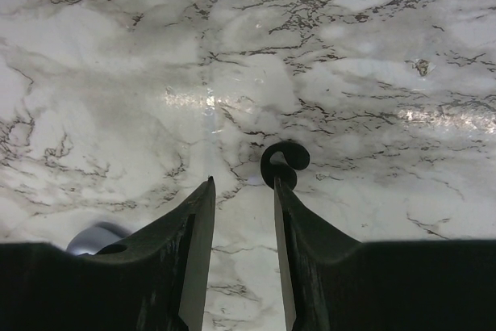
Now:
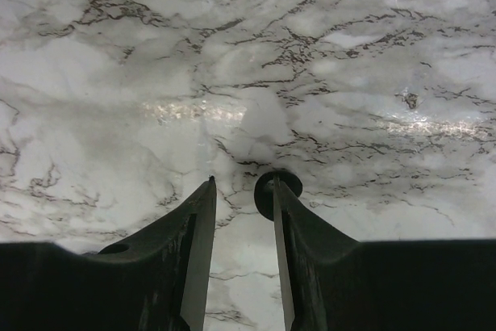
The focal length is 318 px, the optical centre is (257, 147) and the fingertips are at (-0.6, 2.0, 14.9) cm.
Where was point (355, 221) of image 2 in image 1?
[362, 194]
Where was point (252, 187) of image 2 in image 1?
[259, 158]
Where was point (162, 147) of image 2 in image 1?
[170, 116]
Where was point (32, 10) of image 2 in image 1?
out of view
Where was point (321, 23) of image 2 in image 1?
out of view
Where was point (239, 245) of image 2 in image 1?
[245, 218]
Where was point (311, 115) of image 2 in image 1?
[318, 83]
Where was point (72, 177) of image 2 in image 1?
[84, 147]
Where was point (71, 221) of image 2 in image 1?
[83, 192]
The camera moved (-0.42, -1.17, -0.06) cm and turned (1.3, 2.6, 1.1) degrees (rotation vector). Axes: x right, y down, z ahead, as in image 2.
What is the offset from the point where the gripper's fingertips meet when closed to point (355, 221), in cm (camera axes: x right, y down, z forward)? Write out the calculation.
Same point in image 1: (362, 194)
Lens distortion: small
With the camera's turn undone = (362, 194) rotated by (-1.3, -2.6, -1.1) degrees = (347, 199)
Parallax in y = 199 - 221 = -22 px
Pixels from centre = 199 - 147 = 52 px
Depth = (focal length × move down - pixels from centre × move ahead) / parallax = (318 × (-1.17) - 52 × (-0.06)) / (-22) = (-372.06 - (-3.12)) / (-22) = -368.94 / (-22) = 16.8 cm
Right of the camera = (x - centre x) × depth / focal length = (355 - 257) × 16.8 / 318 = 5.2 cm
Down from the camera = (y - centre y) × depth / focal length = (221 - 147) × 16.8 / 318 = 3.9 cm
From the fingertips = (right, down, depth) - fingertips = (5.2, 3.9, 16.8) - (-0.6, 2.0, 14.9) = (5.8, 1.9, 1.9) cm
Is that point where the fingertips would close? no
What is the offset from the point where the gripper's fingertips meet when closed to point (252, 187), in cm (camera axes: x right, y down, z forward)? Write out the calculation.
Same point in image 1: (259, 158)
Lens distortion: small
With the camera's turn undone = (259, 158) rotated by (-1.3, -2.6, -1.1) degrees = (245, 165)
Parallax in y = 165 - 187 = -22 px
Pixels from centre = 165 - 147 = 18 px
Depth = (focal length × move down - pixels from centre × move ahead) / parallax = (318 × (-1.17) - 18 × (-0.06)) / (-22) = (-372.06 - (-1.08)) / (-22) = -370.98 / (-22) = 16.9 cm
Right of the camera = (x - centre x) × depth / focal length = (252 - 257) × 16.9 / 318 = -0.3 cm
Down from the camera = (y - centre y) × depth / focal length = (187 - 147) × 16.9 / 318 = 2.1 cm
From the fingertips = (right, down, depth) - fingertips = (-0.3, 2.1, 16.9) - (-0.6, 2.0, 14.9) = (0.3, 0.1, 2.0) cm
Is that point where the fingertips would close? maybe
